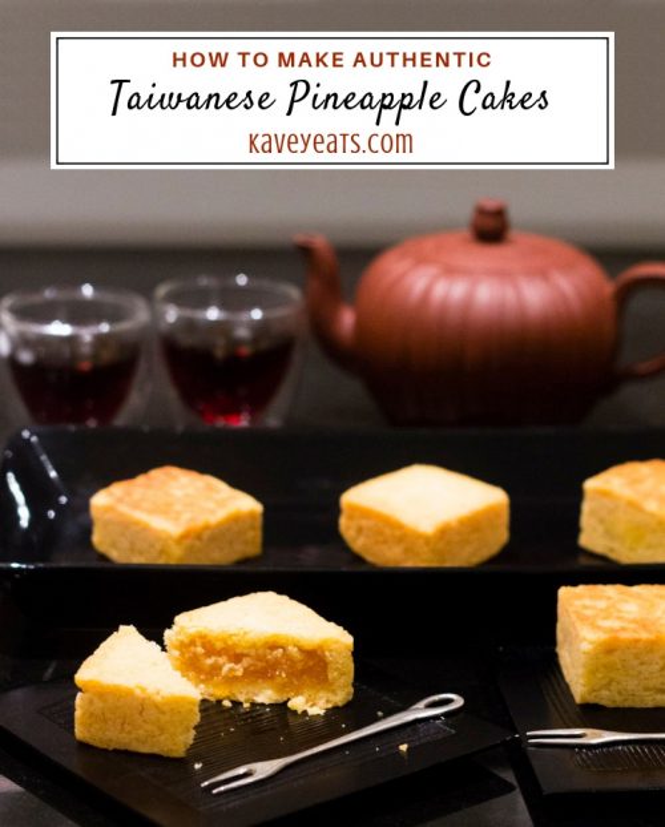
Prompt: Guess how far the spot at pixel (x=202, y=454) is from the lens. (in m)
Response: 1.108 m

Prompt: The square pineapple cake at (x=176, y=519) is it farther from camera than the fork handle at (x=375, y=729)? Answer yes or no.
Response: yes

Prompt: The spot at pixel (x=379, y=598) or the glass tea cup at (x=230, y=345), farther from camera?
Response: the glass tea cup at (x=230, y=345)

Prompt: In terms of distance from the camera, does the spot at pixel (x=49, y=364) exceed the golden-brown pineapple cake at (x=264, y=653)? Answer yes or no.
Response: yes

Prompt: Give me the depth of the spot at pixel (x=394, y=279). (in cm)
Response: 115.8 cm

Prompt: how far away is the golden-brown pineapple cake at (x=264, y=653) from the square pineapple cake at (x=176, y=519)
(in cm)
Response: 11.9 cm

